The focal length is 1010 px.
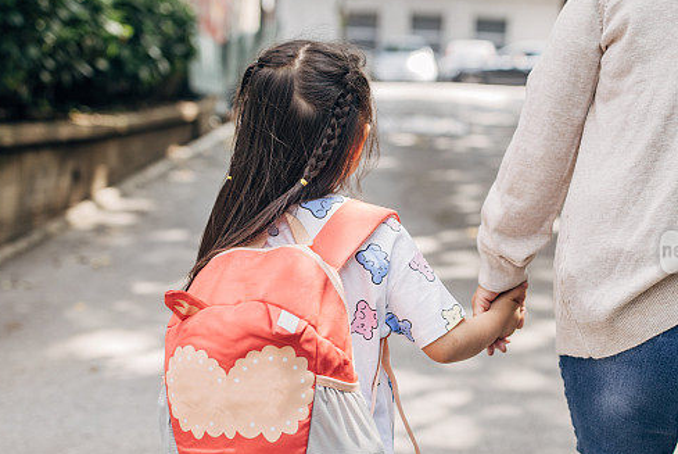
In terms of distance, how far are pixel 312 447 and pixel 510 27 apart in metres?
40.4

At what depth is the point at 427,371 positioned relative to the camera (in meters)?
4.85

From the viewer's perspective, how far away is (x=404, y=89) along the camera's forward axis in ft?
69.3

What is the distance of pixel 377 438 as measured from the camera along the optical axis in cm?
193

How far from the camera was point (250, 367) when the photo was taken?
1816mm

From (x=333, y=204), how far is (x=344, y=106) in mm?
196

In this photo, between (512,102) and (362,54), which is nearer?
(362,54)

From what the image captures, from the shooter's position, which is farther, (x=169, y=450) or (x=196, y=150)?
(x=196, y=150)

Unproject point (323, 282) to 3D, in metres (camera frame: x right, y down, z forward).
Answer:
(-0.03, 0.10, 1.85)

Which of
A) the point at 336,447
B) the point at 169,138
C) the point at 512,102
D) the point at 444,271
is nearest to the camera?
the point at 336,447

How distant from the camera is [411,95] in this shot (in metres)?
19.4

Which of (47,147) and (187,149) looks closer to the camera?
(47,147)

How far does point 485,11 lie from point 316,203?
40.2m

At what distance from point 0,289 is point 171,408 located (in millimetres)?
4395

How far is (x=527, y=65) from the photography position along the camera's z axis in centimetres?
2820

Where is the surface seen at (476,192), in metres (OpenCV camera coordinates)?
(1.28, -0.32, 9.43)

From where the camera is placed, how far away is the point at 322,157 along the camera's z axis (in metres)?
2.01

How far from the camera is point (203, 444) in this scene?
1866 mm

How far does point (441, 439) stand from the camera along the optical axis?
13.4ft

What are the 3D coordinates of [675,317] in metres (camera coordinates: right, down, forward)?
(0.62, 0.16, 1.82)

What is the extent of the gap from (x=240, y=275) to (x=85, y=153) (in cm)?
658

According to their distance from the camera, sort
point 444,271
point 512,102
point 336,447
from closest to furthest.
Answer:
point 336,447 < point 444,271 < point 512,102

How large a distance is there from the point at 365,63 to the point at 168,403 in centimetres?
80
